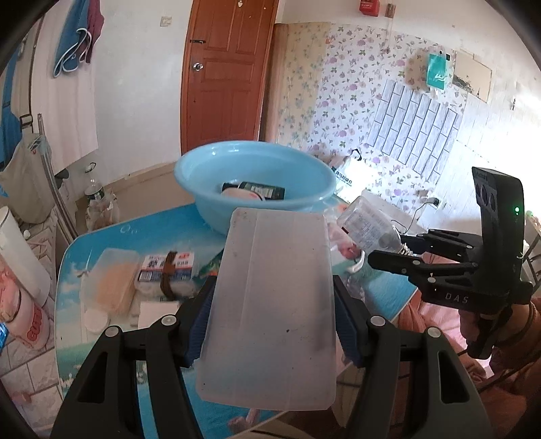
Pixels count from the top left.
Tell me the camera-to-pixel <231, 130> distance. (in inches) 72.2 inches
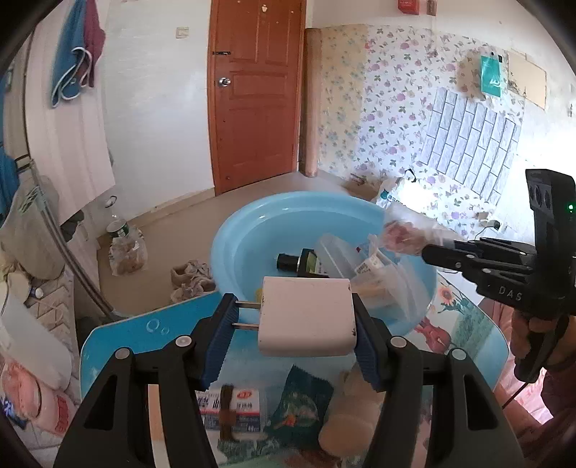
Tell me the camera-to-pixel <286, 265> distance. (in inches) 12.4 inches
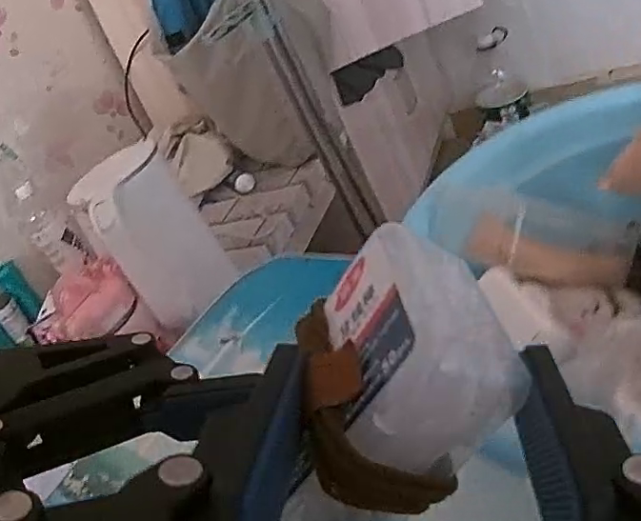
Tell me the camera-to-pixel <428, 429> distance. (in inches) 4.1 inches
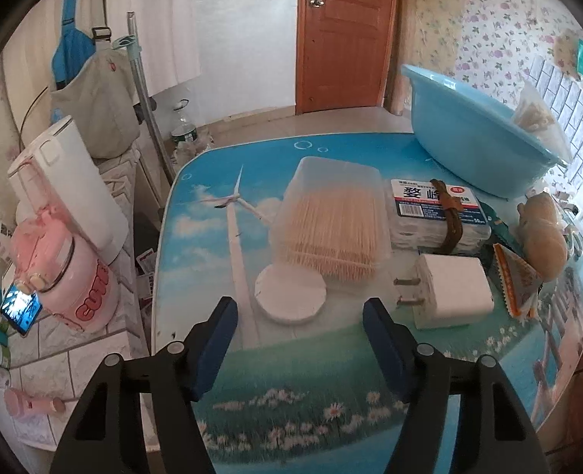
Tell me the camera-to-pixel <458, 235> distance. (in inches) 4.8 inches
